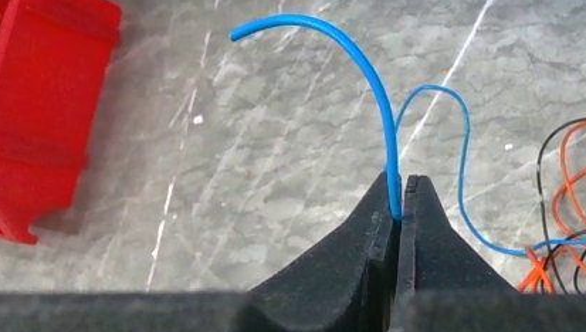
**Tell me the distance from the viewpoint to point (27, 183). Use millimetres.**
421 millimetres

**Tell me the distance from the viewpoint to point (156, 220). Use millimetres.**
411 millimetres

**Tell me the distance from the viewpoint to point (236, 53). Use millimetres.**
405 millimetres

